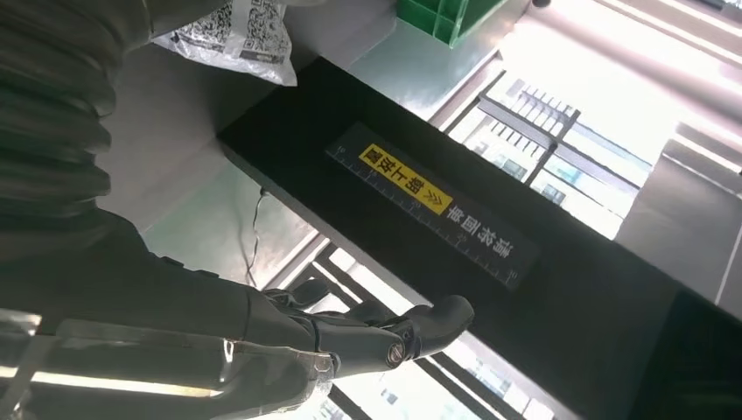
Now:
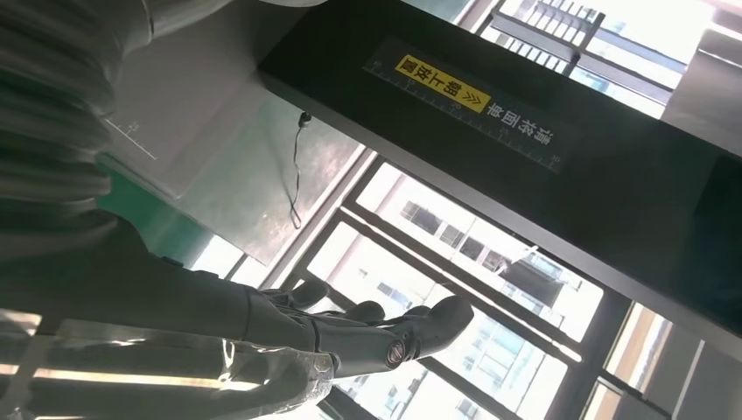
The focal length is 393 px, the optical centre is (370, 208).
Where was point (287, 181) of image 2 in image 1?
[245, 245]
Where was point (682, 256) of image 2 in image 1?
[638, 400]
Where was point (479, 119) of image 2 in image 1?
[438, 221]
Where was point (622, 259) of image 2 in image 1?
[575, 396]
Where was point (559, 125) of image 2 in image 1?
[519, 238]
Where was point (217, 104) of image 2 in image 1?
[166, 170]
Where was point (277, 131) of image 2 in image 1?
[238, 196]
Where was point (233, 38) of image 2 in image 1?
[192, 107]
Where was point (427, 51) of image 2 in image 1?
[393, 142]
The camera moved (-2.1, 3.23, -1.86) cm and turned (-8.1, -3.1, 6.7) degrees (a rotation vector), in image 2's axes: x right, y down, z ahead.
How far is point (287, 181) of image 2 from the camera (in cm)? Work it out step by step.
In image 1: (245, 245)
Lens distortion: small
With the camera's turn undone = (245, 245) rotated by (8.1, 3.1, -6.7) degrees = (270, 202)
Disparity in y = 202 - 181 = 21 px
Pixels from centre = 202 - 208 = -6 px
Depth = (focal length * move down - pixels from centre * move ahead) / disparity = (393 * 3.23 - (-6) * (-1.86)) / 21 = (1269.39 - 11.16) / 21 = 1258.23 / 21 = 59.9 cm
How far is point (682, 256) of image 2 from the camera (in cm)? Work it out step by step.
In image 1: (638, 400)
Lens distortion: small
With the camera's turn undone = (638, 400) rotated by (8.1, 3.1, -6.7) degrees = (673, 309)
Disparity in y = 309 - 256 = 53 px
Pixels from centre = 309 - 208 = 101 px
Depth = (focal length * move down - pixels from centre * move ahead) / disparity = (393 * 3.23 - 101 * (-1.86)) / 53 = (1269.39 - (-187.86)) / 53 = 1457.25 / 53 = 27.5 cm
